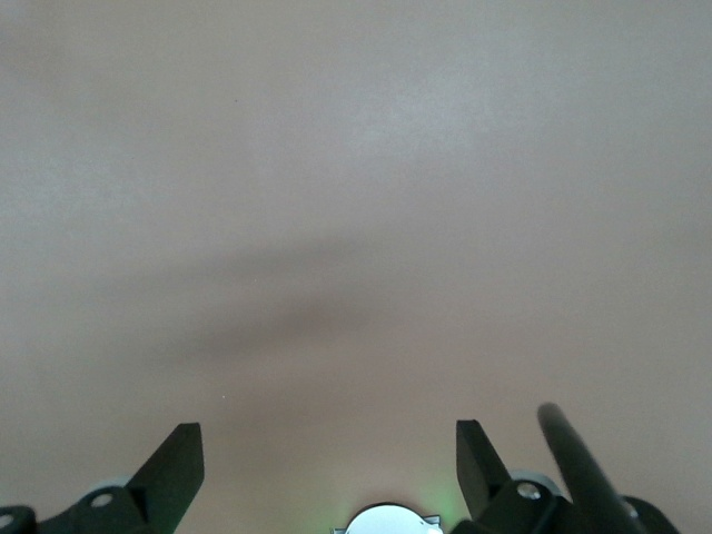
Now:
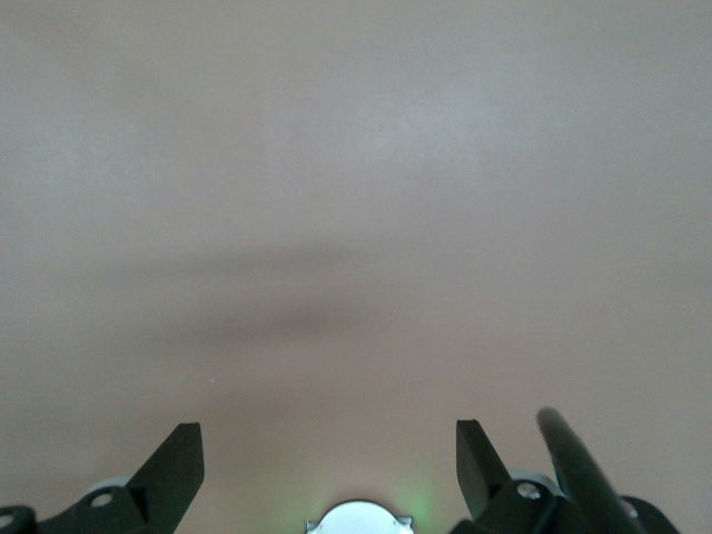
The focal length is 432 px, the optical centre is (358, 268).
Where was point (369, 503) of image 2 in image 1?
[395, 505]
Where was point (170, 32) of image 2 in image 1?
[143, 45]
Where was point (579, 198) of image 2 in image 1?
[582, 174]
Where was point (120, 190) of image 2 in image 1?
[110, 212]
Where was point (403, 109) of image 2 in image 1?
[390, 100]
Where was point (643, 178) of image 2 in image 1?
[648, 147]
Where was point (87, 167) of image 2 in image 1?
[73, 192]
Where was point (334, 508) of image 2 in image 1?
[360, 513]
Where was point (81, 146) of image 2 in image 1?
[65, 171]
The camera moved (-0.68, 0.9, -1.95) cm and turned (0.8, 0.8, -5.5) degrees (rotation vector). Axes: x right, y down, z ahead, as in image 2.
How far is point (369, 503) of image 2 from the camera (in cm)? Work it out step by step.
Same point in image 1: (395, 505)
Lens distortion: small
Without the rotation = (395, 505) rotated by (-0.8, -0.8, 5.5) degrees = (366, 515)
Disparity in y = 515 - 503 = 12 px
Pixels from centre = 515 - 268 = 247 px
Depth = (focal length * move down - pixels from centre * move ahead) / disparity = (432 * 0.9 - 247 * (-1.95)) / 12 = (388.8 - (-481.65)) / 12 = 870.45 / 12 = 72.5 cm
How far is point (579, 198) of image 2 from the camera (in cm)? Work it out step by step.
Same point in image 1: (582, 174)
Lens distortion: small
Without the rotation = (582, 174) rotated by (-0.8, -0.8, 5.5) degrees = (581, 202)
Disparity in y = 202 - 198 = 4 px, too small to triangulate
Depth: about 62.9 cm
